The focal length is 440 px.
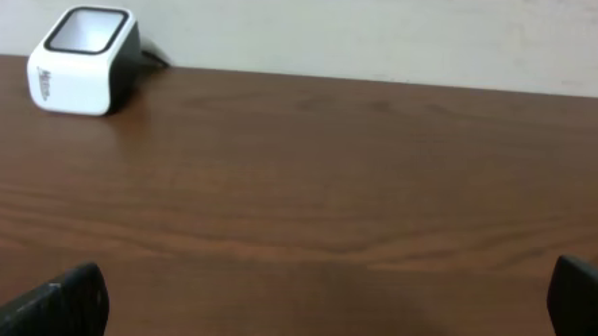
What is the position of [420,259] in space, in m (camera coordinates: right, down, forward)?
(0.090, 0.067, 0.323)

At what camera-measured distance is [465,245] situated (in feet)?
1.100

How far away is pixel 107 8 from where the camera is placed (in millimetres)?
498

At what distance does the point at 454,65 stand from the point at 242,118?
0.975 feet

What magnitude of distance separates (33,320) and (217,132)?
1.287ft

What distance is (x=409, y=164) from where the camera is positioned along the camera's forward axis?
0.429 meters

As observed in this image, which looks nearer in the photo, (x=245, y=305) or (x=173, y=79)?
(x=245, y=305)

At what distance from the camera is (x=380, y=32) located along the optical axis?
0.554 meters

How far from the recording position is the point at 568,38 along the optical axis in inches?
21.50

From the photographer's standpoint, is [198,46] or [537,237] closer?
[537,237]

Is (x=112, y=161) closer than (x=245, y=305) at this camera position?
No

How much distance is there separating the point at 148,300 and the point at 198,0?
39.3 cm

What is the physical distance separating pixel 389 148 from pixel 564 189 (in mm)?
171

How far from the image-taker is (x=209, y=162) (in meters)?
0.414

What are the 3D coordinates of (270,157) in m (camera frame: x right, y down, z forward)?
(-0.027, -0.011, 0.426)

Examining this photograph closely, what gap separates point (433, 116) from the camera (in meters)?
0.515

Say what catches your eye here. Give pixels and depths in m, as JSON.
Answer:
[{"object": "scanner", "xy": [84, 61], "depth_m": 0.446}]

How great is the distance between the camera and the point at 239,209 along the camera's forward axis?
0.361 m
